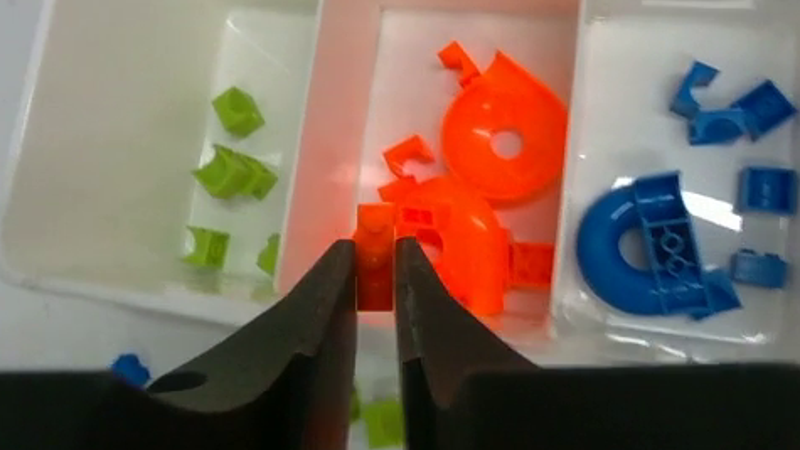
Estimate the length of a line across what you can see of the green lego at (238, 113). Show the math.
Real size ≈ 2.1 cm
Edge pixels: (227, 90), (249, 134)
Size in pixels = √((249 - 227)² + (134 - 90)²) = 49 px
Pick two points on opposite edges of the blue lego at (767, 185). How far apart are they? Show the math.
Real size ≈ 1.5 cm
Edge pixels: (767, 167), (767, 211)
Size in pixels = 211 - 167 = 44 px
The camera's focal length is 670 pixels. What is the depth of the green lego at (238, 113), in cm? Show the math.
Depth = focal length × real size / size in pixels = 670 × 2.1 / 49 = 28.7 cm
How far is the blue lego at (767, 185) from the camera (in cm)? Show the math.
Depth = focal length × real size / size in pixels = 670 × 1.5 / 44 = 22.8 cm
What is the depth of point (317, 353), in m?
0.086
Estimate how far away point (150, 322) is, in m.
0.297
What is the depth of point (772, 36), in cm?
24.5
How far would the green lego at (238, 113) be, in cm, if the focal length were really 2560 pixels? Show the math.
Depth = focal length × real size / size in pixels = 2560 × 2.1 / 49 = 109.7 cm
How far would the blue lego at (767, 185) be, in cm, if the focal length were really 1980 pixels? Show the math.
Depth = focal length × real size / size in pixels = 1980 × 1.5 / 44 = 67.5 cm
